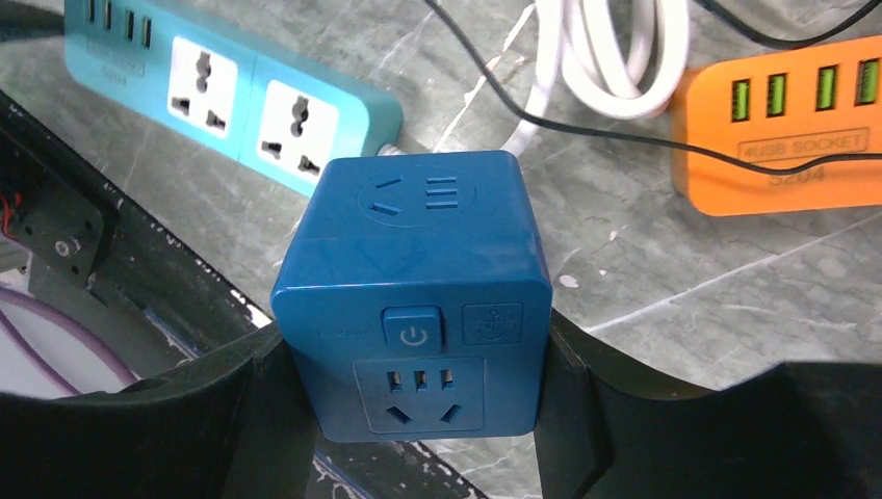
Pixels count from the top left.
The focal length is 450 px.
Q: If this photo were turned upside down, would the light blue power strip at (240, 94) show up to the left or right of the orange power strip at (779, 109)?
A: Right.
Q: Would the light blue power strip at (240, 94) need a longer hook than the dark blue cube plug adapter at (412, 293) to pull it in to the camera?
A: Yes.
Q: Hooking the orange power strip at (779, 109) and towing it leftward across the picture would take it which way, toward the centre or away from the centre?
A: Toward the centre.
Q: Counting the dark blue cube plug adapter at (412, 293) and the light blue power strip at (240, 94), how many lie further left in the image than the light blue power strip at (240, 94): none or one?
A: None.
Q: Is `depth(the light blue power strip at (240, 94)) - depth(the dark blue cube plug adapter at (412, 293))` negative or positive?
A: Positive.
